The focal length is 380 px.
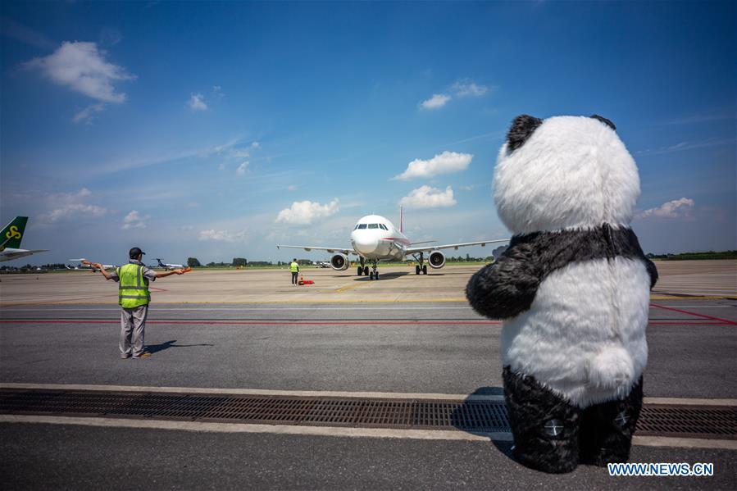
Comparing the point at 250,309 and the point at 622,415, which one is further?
the point at 250,309

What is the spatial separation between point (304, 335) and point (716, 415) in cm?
616

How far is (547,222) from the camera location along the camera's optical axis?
8.26 ft

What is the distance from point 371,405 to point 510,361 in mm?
1810

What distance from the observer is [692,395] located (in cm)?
403

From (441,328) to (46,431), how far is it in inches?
255

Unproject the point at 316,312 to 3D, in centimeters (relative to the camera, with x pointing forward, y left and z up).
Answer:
(1084, 149, -191)

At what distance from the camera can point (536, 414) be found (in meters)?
2.53

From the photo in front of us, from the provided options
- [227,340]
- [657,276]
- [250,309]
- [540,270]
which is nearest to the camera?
[540,270]

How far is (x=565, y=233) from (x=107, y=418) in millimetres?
4382

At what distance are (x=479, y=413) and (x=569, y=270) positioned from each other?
6.38ft

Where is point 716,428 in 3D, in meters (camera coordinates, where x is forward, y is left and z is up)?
(3.21, -2.93, -1.54)

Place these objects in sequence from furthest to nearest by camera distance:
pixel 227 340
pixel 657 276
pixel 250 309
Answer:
pixel 250 309, pixel 227 340, pixel 657 276

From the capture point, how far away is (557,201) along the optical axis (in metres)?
2.45

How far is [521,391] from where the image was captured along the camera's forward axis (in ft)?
8.50

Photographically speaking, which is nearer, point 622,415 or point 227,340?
point 622,415

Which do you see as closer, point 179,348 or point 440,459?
point 440,459

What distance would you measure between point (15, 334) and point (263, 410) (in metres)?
8.26

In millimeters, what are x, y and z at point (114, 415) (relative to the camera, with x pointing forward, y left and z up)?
(3787, 2524, -1685)

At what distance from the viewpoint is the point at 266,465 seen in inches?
110

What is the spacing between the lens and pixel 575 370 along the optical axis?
244cm

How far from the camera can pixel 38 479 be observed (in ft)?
8.71

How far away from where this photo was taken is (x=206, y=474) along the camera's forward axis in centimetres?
270
